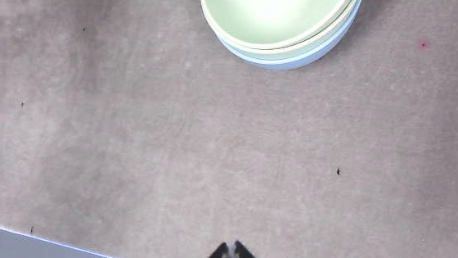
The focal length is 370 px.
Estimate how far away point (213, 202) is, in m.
0.37
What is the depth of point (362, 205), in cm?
32.4
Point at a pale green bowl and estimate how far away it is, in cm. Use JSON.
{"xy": [256, 17], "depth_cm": 37.0}
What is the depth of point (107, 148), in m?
0.41
